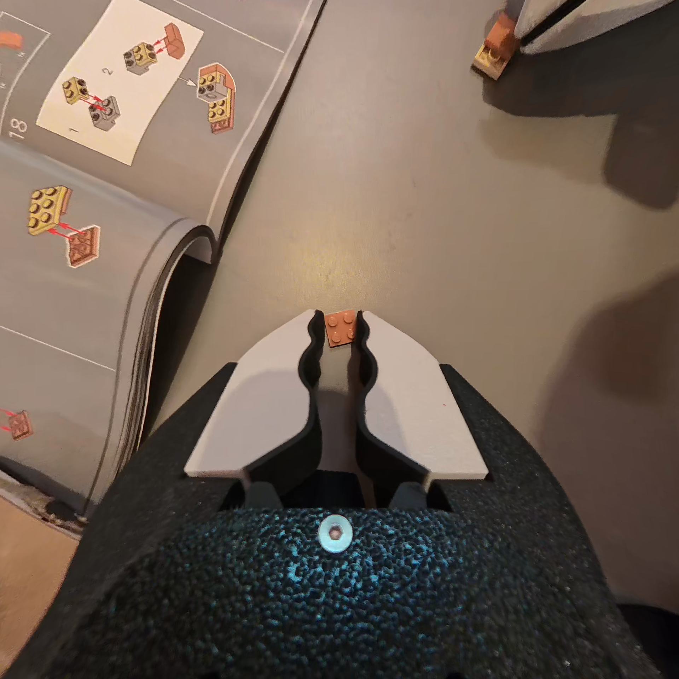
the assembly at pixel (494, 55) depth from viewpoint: 0.150 m
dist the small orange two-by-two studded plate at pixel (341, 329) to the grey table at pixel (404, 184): 0.083 m
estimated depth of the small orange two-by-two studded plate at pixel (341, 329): 0.144 m
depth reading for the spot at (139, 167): 0.129 m
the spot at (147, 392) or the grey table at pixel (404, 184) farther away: the grey table at pixel (404, 184)
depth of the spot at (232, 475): 0.062 m
